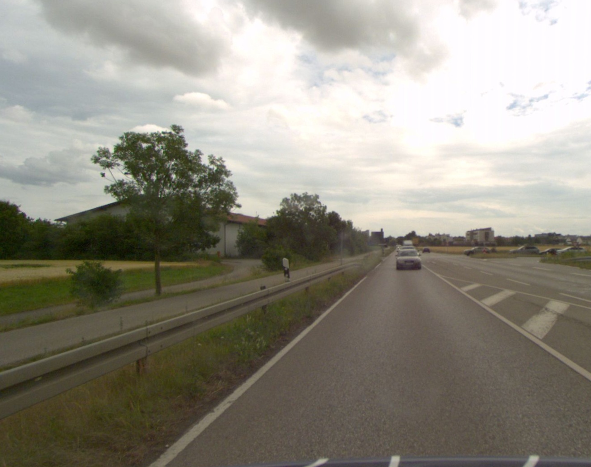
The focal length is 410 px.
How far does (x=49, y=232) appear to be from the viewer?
60856 mm

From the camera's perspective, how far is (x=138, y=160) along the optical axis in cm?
1734

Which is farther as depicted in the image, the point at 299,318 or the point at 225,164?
the point at 225,164

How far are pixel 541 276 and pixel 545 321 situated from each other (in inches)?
498

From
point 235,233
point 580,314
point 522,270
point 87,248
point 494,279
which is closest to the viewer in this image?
point 580,314

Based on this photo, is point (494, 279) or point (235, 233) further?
point (235, 233)

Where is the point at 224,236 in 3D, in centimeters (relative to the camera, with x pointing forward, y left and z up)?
(6987, 1011, -64)

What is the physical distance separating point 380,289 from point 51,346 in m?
10.6

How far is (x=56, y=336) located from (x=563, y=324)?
35.1 ft

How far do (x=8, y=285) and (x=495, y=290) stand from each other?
85.6ft

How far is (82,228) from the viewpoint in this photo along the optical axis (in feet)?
199

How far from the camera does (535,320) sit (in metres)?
7.73

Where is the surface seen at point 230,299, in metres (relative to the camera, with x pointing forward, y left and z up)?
(15.86, 2.13, -2.42)

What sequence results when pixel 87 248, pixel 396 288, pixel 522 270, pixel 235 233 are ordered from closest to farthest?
pixel 396 288, pixel 522 270, pixel 87 248, pixel 235 233

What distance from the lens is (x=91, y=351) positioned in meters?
8.34

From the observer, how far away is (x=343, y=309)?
36.4ft

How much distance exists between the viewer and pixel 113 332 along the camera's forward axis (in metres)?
10.3

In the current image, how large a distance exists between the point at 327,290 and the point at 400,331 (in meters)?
5.95

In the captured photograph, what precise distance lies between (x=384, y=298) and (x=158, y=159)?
1093 centimetres

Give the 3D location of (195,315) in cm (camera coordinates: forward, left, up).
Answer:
(1225, 253, -228)

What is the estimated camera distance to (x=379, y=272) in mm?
26308

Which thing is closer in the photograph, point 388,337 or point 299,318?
point 388,337

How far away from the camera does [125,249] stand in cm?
5966
